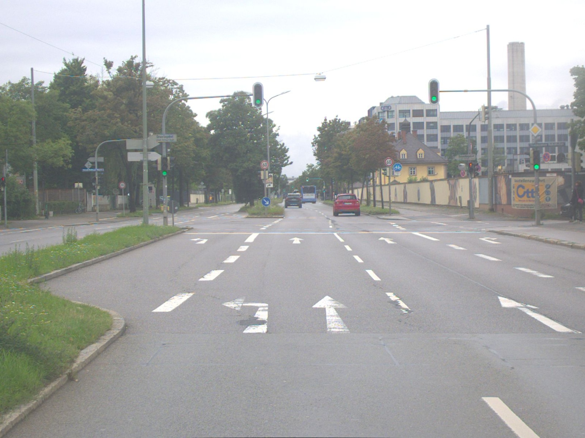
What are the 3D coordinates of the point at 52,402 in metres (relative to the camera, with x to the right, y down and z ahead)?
(-1.70, 1.29, 8.84)

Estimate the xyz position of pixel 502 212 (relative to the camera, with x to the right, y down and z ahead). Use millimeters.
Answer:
(12391, -385, 74146)

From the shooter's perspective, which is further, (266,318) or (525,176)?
(525,176)

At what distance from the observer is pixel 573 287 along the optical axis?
2061 cm

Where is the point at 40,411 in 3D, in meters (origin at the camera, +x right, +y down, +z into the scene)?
(-1.72, 1.31, 8.51)

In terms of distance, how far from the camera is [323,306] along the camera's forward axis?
17088 millimetres

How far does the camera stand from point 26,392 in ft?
28.9

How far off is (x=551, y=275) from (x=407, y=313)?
797 centimetres

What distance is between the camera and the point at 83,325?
12.7 meters

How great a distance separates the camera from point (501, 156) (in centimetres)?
7639

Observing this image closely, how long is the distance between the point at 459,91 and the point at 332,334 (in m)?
39.9

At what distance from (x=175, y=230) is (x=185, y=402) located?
34.7 meters

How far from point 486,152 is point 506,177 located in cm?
599

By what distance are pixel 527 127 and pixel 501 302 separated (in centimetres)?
3543

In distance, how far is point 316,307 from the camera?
1694 cm

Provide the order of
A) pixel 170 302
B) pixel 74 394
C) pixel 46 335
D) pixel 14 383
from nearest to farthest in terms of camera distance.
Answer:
pixel 14 383
pixel 74 394
pixel 46 335
pixel 170 302

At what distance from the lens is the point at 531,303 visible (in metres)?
17.9

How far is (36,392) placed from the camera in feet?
29.4

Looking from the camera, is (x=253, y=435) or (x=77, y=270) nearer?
(x=253, y=435)

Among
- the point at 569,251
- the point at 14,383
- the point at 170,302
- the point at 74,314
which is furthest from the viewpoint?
the point at 569,251

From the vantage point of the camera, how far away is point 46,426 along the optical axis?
833 centimetres

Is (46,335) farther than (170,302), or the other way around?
(170,302)

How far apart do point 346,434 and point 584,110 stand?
49.2m
